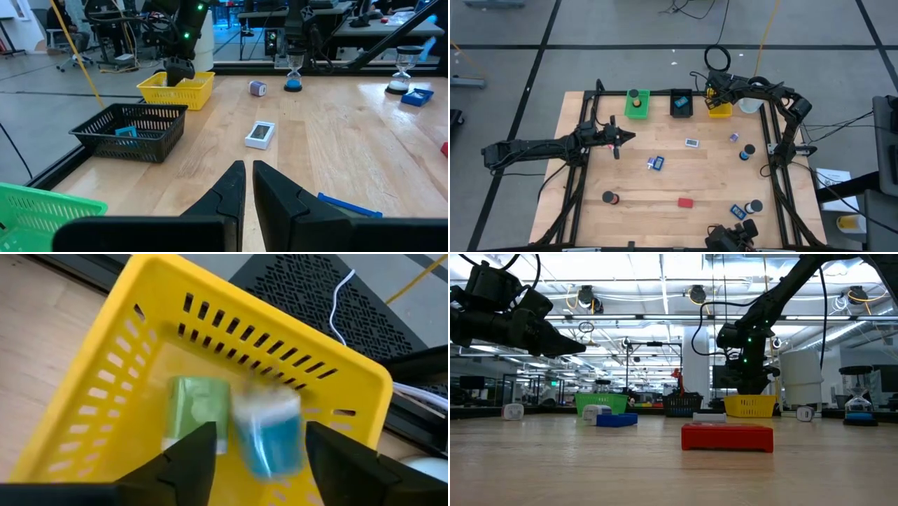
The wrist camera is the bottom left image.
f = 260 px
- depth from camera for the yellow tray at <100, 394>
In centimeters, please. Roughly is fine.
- 10 cm.
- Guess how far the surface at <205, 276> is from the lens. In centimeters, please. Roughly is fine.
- 9 cm.
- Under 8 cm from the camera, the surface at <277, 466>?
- No.
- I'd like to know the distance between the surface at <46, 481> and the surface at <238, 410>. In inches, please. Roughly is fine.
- 3 in.
